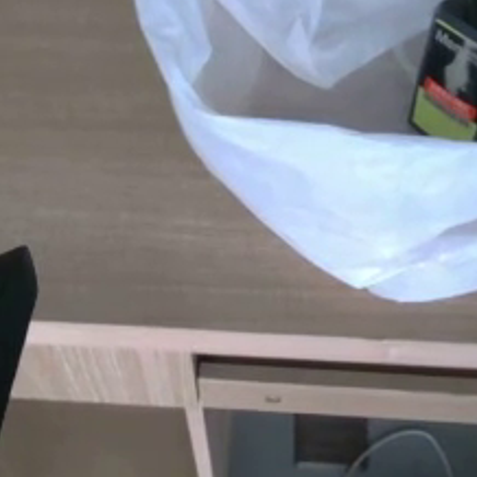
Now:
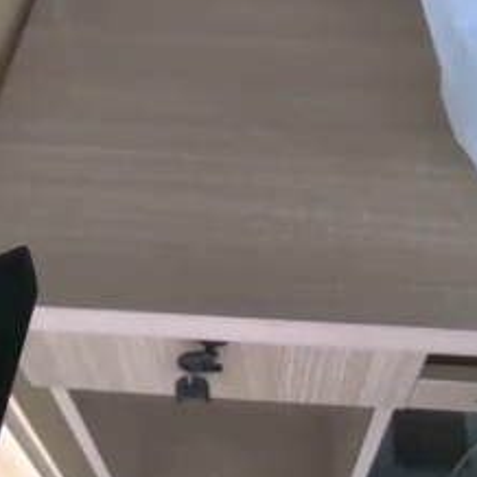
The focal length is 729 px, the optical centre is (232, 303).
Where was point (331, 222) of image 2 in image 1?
[87, 221]
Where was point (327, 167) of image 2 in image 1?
[96, 167]
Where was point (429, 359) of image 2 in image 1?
[197, 359]
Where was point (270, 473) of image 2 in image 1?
[154, 473]
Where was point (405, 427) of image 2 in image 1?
[305, 427]
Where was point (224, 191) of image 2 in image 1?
out of view
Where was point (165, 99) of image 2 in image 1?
out of view
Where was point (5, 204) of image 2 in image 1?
out of view
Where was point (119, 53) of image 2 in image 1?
out of view
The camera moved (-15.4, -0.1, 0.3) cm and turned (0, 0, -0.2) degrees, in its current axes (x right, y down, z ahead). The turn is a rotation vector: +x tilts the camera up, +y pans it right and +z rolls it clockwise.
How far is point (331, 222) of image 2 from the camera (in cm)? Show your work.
In image 1: (87, 221)
Lens distortion: small
With the camera's turn undone = (87, 221) rotated by (0, 0, 0.2) degrees = (87, 220)
Disparity in x = 87 - 331 = -244 px
Pixels from centre = 87 - 232 = -145 px
Depth = (focal length * move right - pixels from centre * move ahead) / disparity = (729 * (-15.4) - (-145) * 0.3) / (-244) = (-11226.6 - (-43.5)) / (-244) = -11183.1 / (-244) = 45.8 cm
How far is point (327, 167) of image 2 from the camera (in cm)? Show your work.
In image 1: (96, 167)
Lens distortion: small
With the camera's turn undone = (96, 167) rotated by (0, 0, 0.2) degrees = (96, 167)
Disparity in x = 96 - 327 = -231 px
Pixels from centre = 96 - 232 = -136 px
Depth = (focal length * move right - pixels from centre * move ahead) / disparity = (729 * (-15.4) - (-136) * 0.3) / (-231) = (-11226.6 - (-40.8)) / (-231) = -11185.8 / (-231) = 48.4 cm
